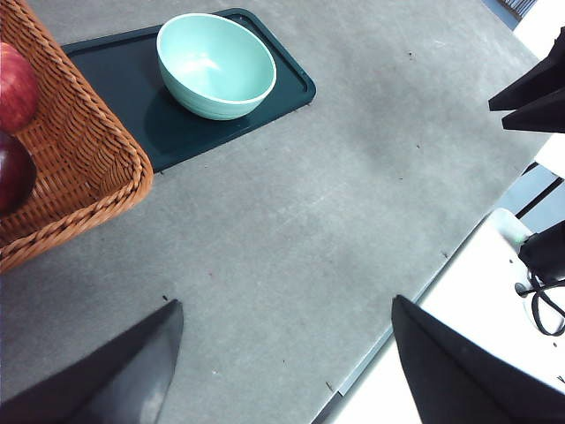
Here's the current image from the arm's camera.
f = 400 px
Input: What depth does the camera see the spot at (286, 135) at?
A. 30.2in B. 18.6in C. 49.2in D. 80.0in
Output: B
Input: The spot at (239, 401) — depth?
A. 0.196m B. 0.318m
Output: B
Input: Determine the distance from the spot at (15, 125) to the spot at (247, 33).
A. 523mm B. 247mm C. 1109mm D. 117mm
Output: B
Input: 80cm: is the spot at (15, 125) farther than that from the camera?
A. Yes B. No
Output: B
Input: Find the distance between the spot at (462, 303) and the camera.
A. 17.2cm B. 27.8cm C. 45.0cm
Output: C
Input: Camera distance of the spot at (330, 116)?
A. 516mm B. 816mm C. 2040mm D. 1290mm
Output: A
